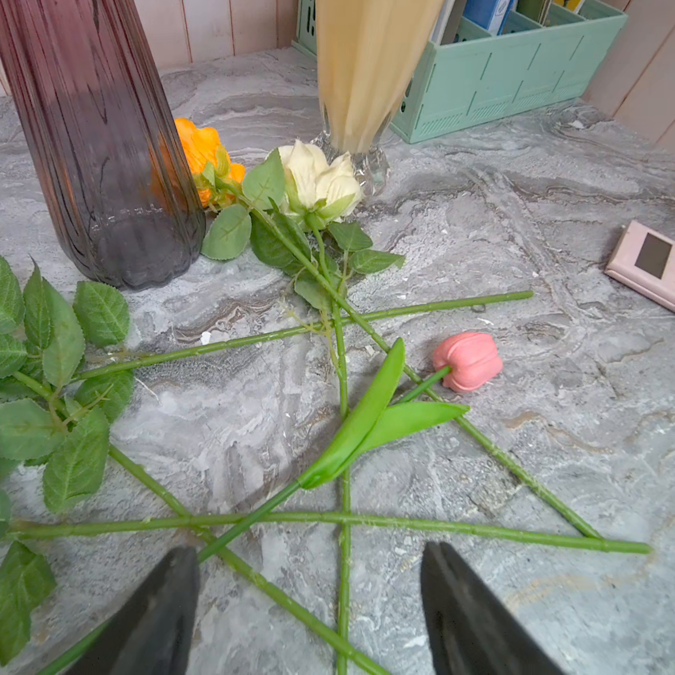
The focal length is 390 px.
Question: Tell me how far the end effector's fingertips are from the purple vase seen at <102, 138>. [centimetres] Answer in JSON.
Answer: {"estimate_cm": 21.8}

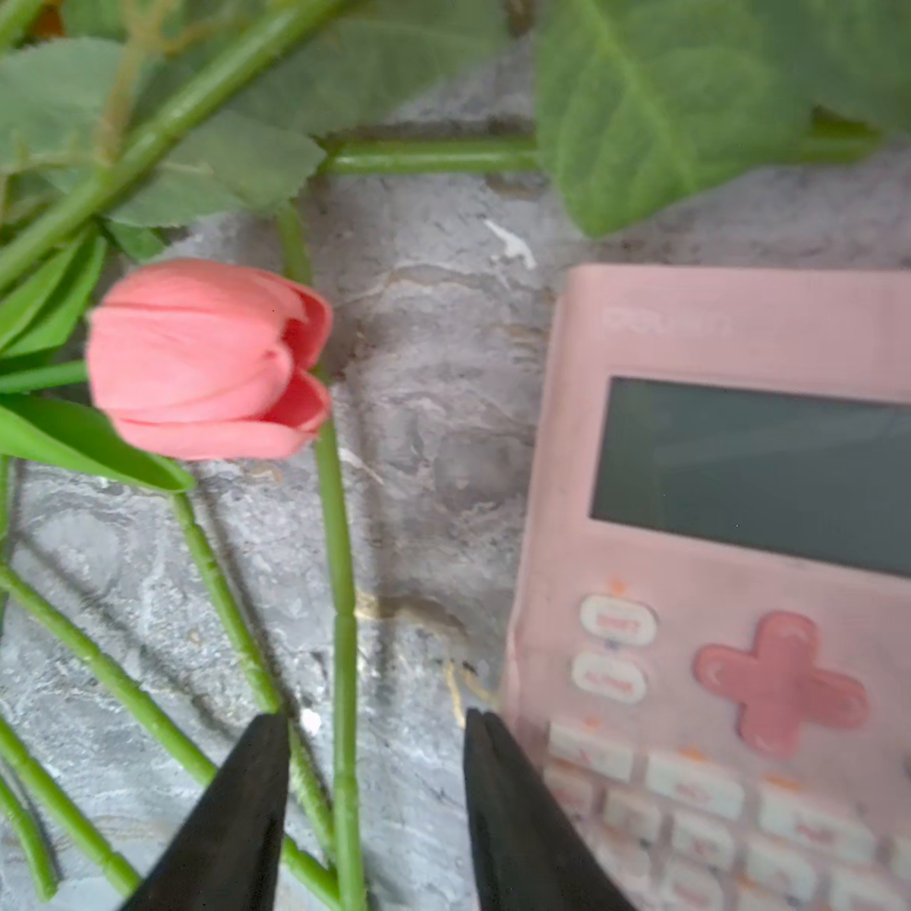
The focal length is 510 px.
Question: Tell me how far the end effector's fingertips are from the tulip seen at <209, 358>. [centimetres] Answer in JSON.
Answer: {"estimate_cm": 7.3}

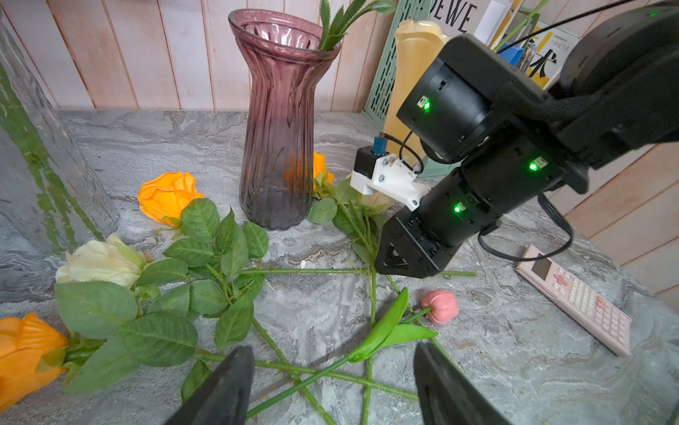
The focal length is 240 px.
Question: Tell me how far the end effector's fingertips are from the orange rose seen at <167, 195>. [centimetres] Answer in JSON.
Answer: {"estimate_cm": 26.7}

